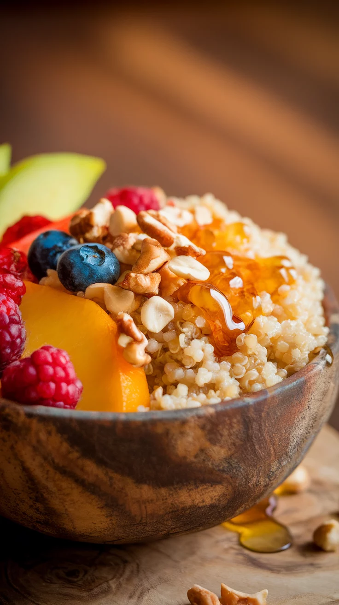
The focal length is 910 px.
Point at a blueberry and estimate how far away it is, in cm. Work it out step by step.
Position in the image: (87, 267)
Endpoints: (57, 271), (118, 261)
Span in pixels = sqrt((118 - 57)**2 + (271 - 261)**2) = 62 px
True span ~ 1.6 cm
Depth = focal length * true span / span in pixels = 910 * 1.6 / 62 = 23.5 cm
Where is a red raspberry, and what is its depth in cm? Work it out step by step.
Position in the image: (133, 198)
Endpoints: (105, 194), (158, 201)
Span in pixels = sqrt((158 - 105)**2 + (201 - 194)**2) = 53 px
True span ~ 1.7 cm
Depth = focal length * true span / span in pixels = 910 * 1.7 / 53 = 29.2 cm
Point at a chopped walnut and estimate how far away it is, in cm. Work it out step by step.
Position in the image: (133, 343)
Endpoints: (121, 311), (142, 366)
Span in pixels = sqrt((142 - 121)**2 + (366 - 311)**2) = 59 px
True span ~ 1.4 cm
Depth = focal length * true span / span in pixels = 910 * 1.4 / 59 = 21.6 cm
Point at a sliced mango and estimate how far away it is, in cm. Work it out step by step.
Position in the image: (84, 348)
Endpoints: (26, 282), (137, 407)
Span in pixels = sqrt((137 - 26)**2 + (407 - 282)**2) = 167 px
True span ~ 4.1 cm
Depth = focal length * true span / span in pixels = 910 * 4.1 / 167 = 22.3 cm
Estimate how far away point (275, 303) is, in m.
0.242
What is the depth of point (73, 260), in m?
0.230
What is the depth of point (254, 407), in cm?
21.2
